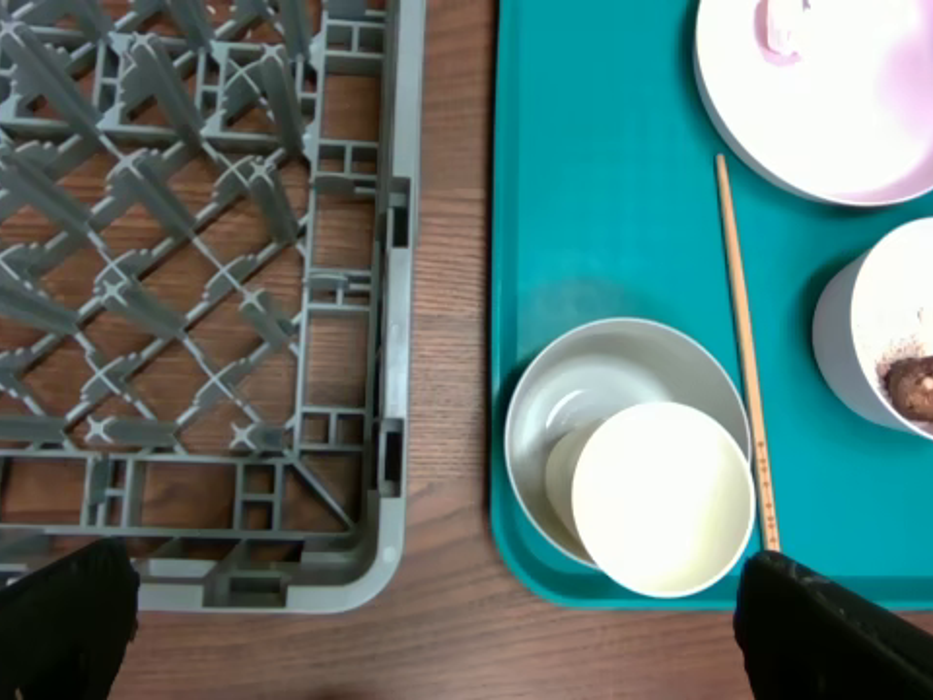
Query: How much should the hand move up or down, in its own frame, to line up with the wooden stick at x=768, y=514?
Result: down: 15.8 cm
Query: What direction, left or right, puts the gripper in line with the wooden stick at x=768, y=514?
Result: right
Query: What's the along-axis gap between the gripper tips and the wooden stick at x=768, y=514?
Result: 19.8 cm
